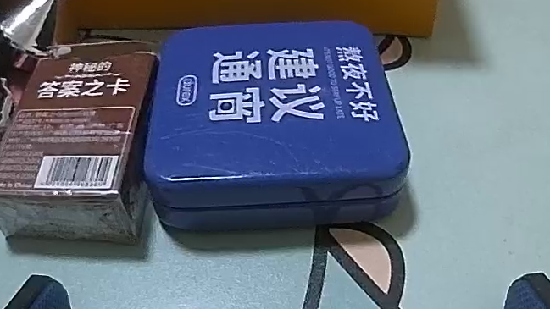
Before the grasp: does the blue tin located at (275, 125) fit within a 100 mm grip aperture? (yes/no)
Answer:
Yes
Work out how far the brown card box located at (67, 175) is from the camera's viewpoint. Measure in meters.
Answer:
0.12 m
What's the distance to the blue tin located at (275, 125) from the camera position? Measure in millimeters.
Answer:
128 mm
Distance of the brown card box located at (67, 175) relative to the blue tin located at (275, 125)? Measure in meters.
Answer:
0.05 m
